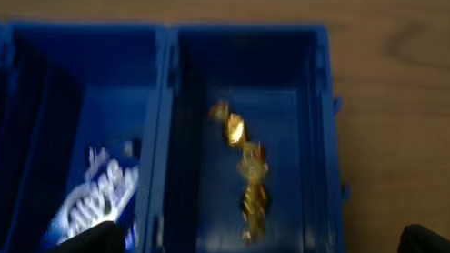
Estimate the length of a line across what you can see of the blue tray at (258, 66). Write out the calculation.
Physical size: about 9.6 cm
Opposite edges: (154, 159), (336, 159)
Apparent size = 336 - 154 = 182 px
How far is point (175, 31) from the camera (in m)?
0.182
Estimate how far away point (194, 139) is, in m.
0.216
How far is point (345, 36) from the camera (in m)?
0.284
